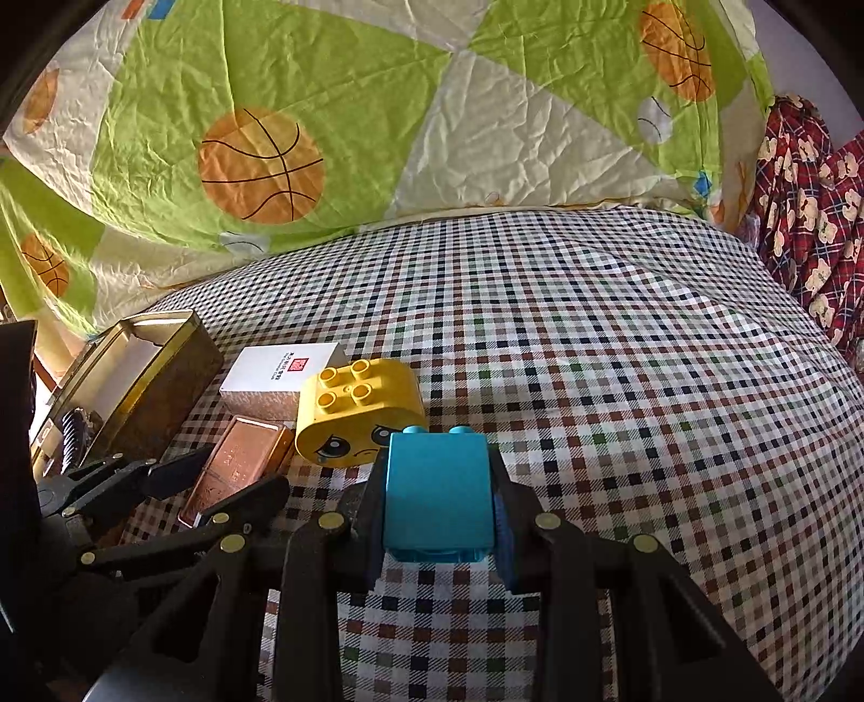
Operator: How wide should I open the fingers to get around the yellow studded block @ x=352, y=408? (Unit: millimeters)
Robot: 56 millimeters.
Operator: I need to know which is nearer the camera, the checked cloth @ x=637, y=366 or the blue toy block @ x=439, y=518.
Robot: The blue toy block.
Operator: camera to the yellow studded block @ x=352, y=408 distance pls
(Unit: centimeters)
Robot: 13.3 centimeters.
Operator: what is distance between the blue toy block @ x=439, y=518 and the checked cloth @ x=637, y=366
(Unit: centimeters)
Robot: 15.4 centimeters.
